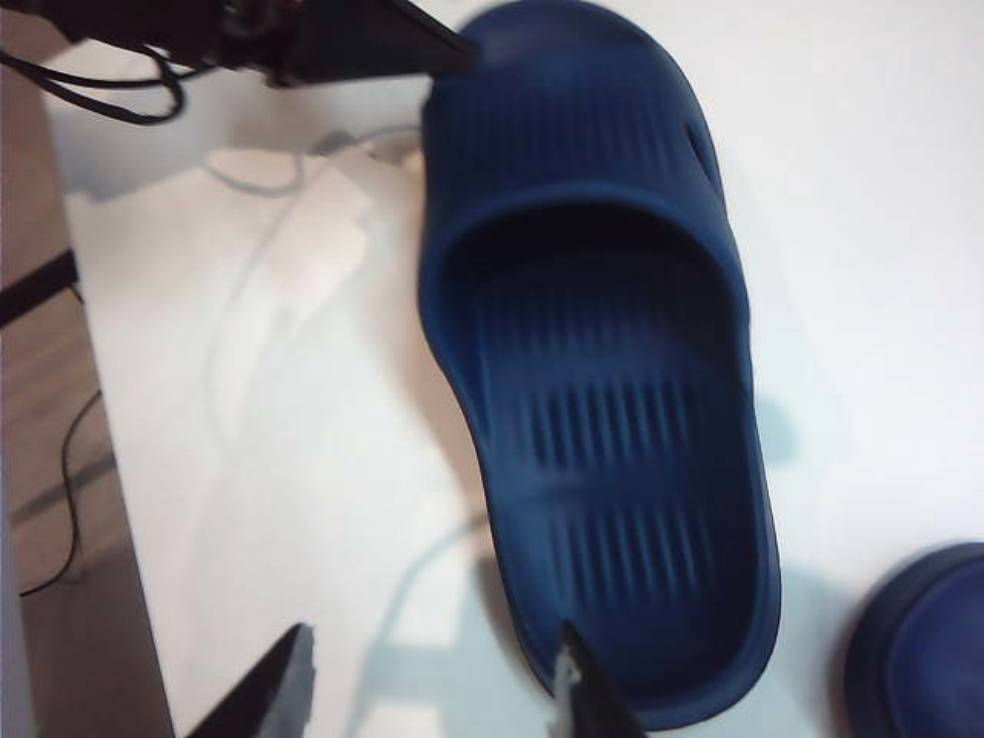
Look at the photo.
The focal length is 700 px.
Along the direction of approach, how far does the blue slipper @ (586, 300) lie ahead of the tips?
Roughly 17.1 cm

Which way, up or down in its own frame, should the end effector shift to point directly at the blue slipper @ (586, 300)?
Down

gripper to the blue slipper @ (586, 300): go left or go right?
Right

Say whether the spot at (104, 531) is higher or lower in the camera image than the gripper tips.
Higher

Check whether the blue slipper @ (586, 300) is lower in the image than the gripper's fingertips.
No

